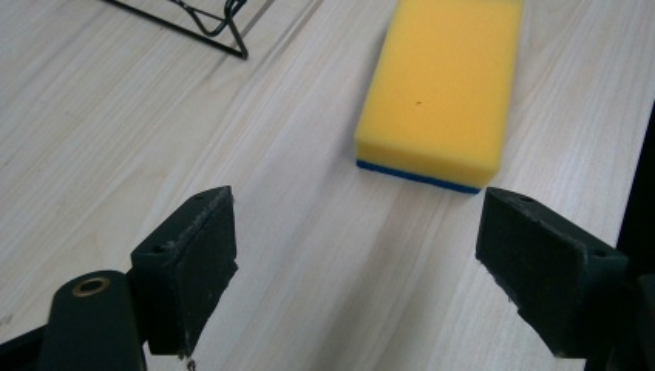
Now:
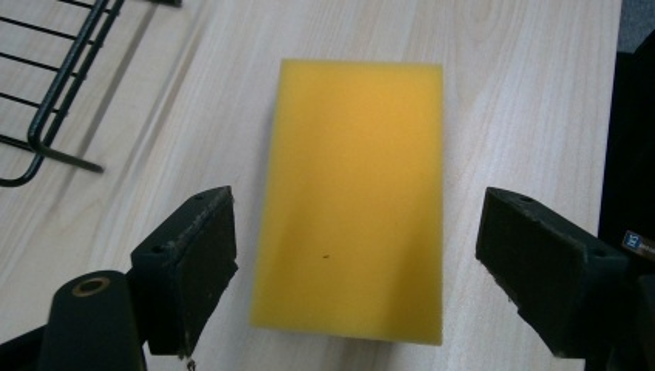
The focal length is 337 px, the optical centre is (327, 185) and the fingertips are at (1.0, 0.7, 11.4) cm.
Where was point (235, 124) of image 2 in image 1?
[350, 41]
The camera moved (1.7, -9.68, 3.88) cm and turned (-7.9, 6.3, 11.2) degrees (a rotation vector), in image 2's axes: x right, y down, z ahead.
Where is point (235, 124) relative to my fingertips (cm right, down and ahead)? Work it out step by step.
Match in image 1: (350, 41)
Lens distortion: small
With the camera's turn undone = (350, 41) rotated by (7.9, -6.3, -11.2) degrees = (278, -16)
Shift in y = -16 - 124 = -140 px
Pixels from centre = -16 - 185 = -201 px
Depth = (focal length * move down - pixels from centre * move ahead) / shift = (337 * (-9.68) - (-201) * 3.88) / (-140) = (-3262.16 - (-779.88)) / (-140) = -2482.28 / (-140) = 17.7 cm
Right of the camera = (x - centre x) * depth / focal length = (235 - 327) * 17.7 / 337 = -4.8 cm
Down from the camera = (y - centre y) * depth / focal length = (124 - 185) * 17.7 / 337 = -3.2 cm
From the fingertips = (right, down, depth) - fingertips = (-4.8, -3.2, 17.7) - (1.0, 0.7, 11.4) = (-5.8, -3.9, 6.3) cm
Between the fingers? no
